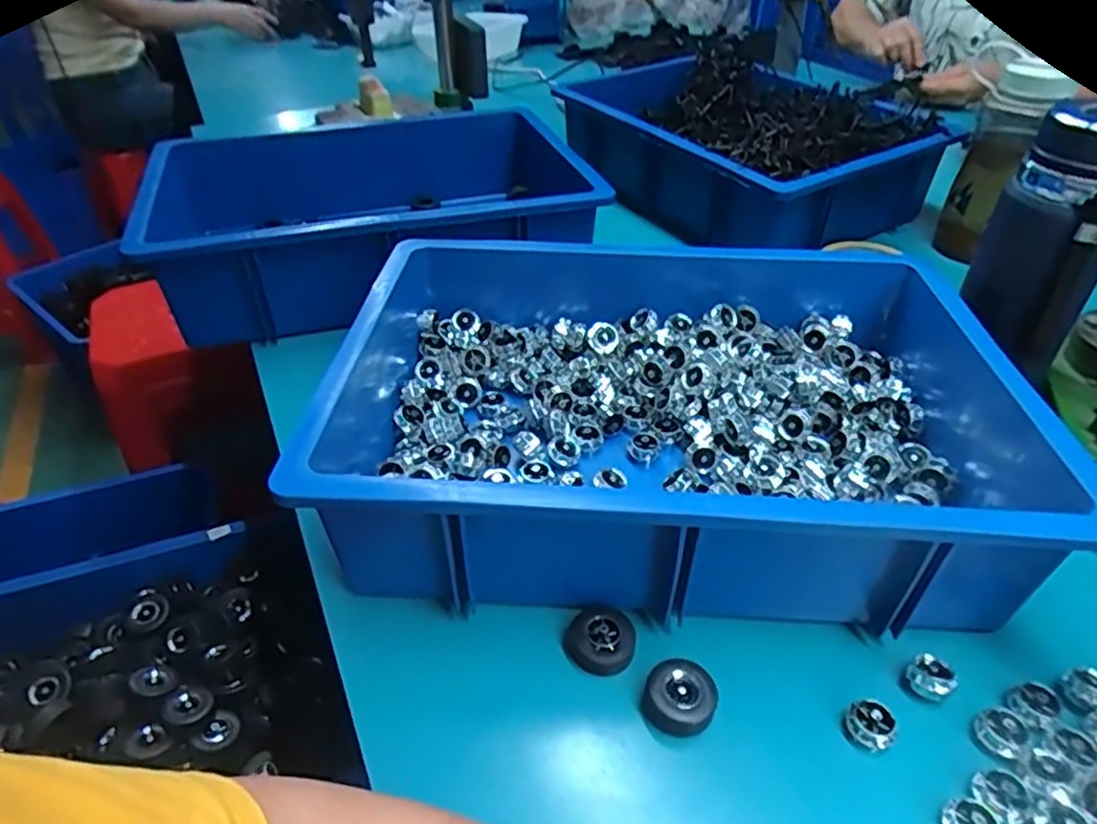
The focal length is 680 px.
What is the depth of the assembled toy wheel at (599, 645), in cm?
39.8
